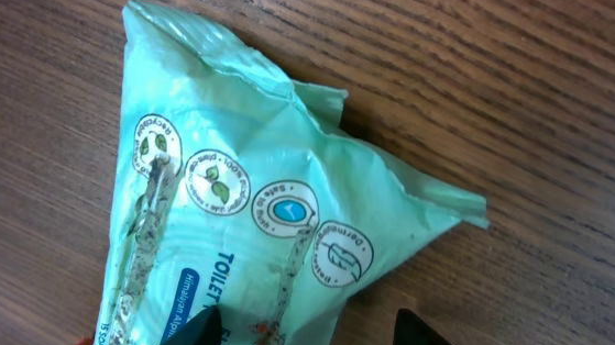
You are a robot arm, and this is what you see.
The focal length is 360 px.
How far is the light-teal packet at column 272, row 212 from where the picture was taken?
The light-teal packet at column 272, row 212 lies at roughly 7.9 cm from the camera.
sideways and vertical correction to aim the gripper at the light-teal packet at column 272, row 212?
To face the light-teal packet at column 272, row 212 head-on, the hand should translate 0.7 cm to the left and 3.4 cm up.
